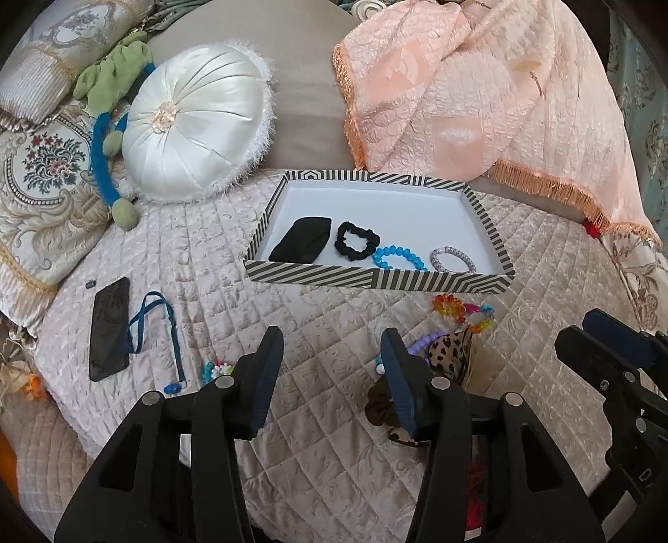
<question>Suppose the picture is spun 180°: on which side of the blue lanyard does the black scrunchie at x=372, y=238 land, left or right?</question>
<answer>left</answer>
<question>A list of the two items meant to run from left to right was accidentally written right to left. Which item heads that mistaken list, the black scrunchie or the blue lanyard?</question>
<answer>the black scrunchie</answer>
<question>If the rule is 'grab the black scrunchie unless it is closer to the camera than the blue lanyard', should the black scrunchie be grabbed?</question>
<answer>yes</answer>
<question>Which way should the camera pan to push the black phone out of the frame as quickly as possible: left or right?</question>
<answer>right</answer>
